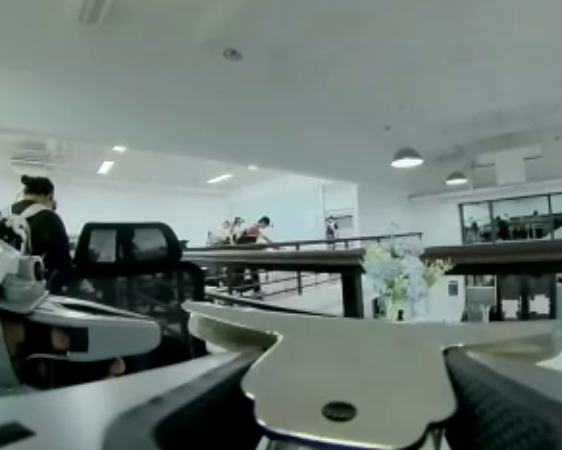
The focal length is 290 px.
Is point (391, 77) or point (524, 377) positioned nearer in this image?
point (524, 377)

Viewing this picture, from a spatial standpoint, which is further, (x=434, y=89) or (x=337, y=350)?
(x=434, y=89)

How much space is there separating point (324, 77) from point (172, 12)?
5.734ft

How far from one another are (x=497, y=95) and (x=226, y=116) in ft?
12.228

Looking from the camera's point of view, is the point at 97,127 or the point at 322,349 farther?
the point at 97,127

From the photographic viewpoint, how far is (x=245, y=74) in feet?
9.584

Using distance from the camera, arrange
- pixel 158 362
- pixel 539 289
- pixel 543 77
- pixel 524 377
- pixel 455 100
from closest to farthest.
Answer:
pixel 524 377
pixel 158 362
pixel 543 77
pixel 455 100
pixel 539 289

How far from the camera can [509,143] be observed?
160.27 inches

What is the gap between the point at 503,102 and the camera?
322.8cm

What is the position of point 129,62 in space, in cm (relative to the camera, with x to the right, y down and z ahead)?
(-150.6, -149.0, 253.5)

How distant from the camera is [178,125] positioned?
128.83 inches

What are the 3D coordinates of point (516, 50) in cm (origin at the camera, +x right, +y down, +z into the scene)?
(263.8, -207.9, 231.7)

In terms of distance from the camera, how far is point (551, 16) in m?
1.711

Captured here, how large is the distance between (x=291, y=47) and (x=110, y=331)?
311.5cm

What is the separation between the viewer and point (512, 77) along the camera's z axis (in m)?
2.729

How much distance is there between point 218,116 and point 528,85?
4108 millimetres

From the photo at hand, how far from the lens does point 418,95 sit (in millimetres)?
3455

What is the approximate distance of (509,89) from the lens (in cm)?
294.8

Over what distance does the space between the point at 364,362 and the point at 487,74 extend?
424.8 centimetres

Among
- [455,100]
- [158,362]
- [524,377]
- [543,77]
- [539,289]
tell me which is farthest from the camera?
[539,289]

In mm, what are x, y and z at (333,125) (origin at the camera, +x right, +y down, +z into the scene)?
(714, -1415, 3962)

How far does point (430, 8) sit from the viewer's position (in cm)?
218.3

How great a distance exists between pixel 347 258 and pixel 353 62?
9.503 ft
